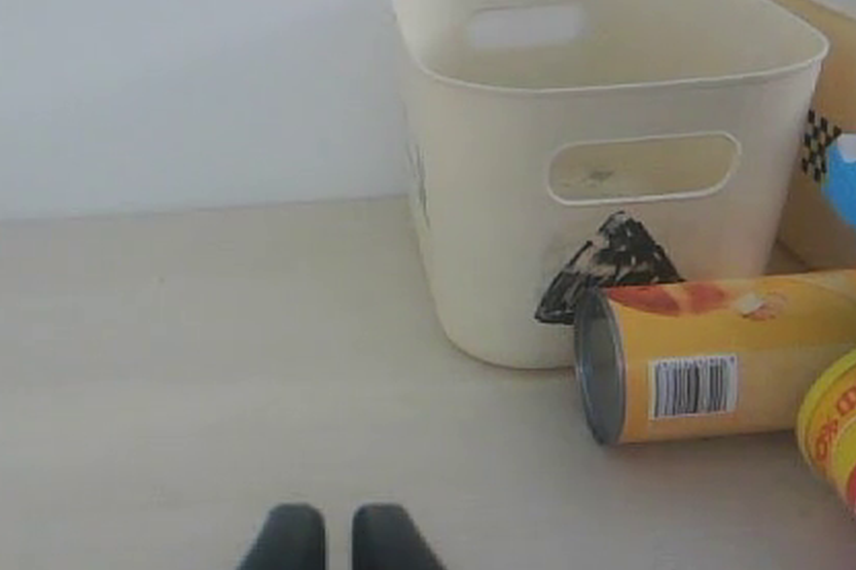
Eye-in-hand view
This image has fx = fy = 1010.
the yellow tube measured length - 113 mm
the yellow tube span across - 64 mm
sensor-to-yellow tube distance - 403 mm
